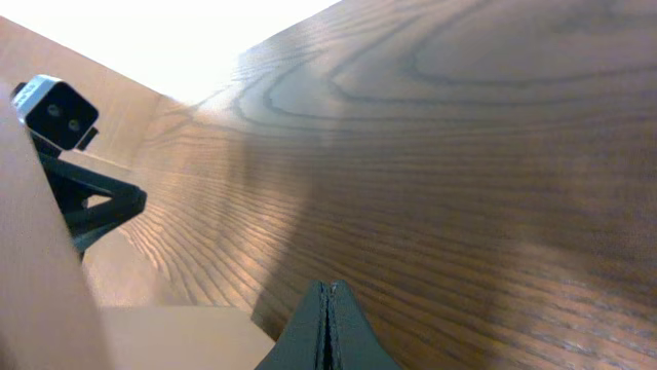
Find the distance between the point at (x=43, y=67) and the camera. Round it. 72 centimeters
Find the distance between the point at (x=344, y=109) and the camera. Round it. 28 centimeters
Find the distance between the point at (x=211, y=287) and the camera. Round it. 35 centimeters
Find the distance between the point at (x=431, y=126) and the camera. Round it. 21 centimeters
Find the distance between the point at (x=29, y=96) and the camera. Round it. 23 centimeters
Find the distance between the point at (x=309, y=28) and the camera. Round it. 37 centimeters
